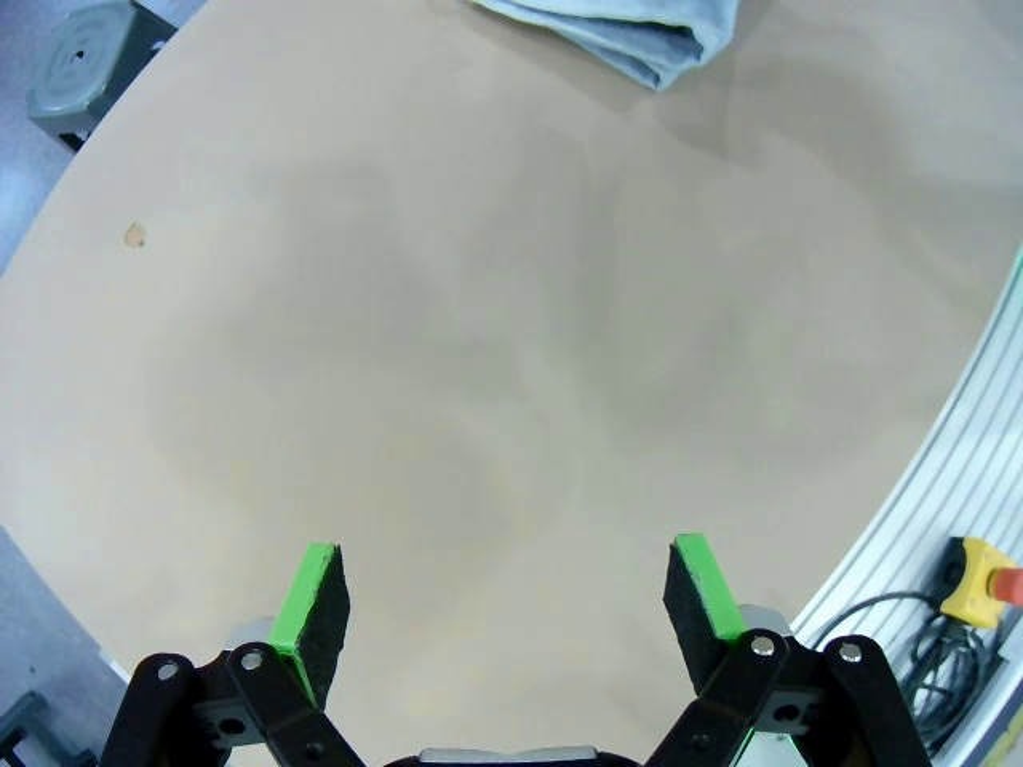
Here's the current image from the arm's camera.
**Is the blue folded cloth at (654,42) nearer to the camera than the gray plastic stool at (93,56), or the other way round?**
The blue folded cloth

